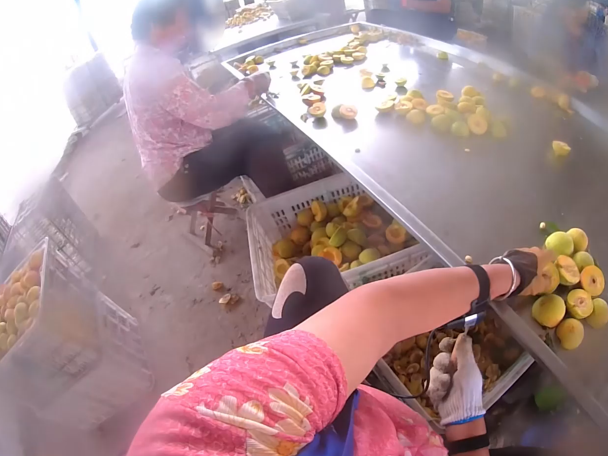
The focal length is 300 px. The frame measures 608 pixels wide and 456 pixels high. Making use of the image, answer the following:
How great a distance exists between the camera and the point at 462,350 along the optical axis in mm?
388

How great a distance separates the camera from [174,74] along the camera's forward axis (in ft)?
2.469

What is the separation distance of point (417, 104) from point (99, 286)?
154.3 cm

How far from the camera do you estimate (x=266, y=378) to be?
0.178 metres

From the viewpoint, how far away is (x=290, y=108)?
1106mm

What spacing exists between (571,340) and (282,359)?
0.496 metres

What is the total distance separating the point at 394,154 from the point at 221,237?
77.9cm

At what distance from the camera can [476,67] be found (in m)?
1.172

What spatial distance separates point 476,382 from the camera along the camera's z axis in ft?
1.114

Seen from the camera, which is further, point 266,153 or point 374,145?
point 266,153

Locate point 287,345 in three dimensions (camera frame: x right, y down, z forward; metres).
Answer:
(-0.014, 0.090, 0.220)

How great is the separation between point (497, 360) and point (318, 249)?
23.04 inches

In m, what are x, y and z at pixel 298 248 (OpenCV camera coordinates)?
(-0.019, 0.068, 1.003)

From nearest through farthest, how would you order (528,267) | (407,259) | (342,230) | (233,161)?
(528,267), (407,259), (342,230), (233,161)

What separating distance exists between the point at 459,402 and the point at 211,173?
932 millimetres

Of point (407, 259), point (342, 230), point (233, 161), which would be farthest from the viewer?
point (233, 161)

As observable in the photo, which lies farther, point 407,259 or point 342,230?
point 342,230

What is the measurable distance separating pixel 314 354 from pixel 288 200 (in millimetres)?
789

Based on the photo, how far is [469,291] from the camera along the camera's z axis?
35.6 centimetres

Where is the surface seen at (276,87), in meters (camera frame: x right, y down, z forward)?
(-0.133, -0.615, 1.221)

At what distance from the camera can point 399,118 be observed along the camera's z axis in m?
0.878

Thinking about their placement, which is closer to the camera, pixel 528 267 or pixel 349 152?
pixel 528 267

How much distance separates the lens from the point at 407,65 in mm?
1211
